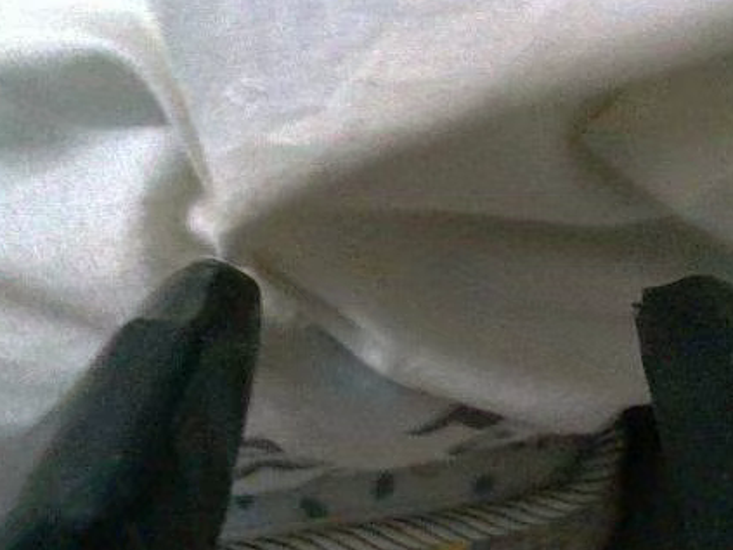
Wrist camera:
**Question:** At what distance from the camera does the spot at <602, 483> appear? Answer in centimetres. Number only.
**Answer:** 25.7

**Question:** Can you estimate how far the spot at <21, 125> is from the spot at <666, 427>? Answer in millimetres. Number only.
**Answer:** 95

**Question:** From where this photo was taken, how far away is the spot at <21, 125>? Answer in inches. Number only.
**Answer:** 3.8

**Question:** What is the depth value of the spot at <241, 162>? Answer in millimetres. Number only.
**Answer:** 85

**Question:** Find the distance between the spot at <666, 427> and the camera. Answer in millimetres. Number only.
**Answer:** 92

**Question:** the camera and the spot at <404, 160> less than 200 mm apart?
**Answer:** yes

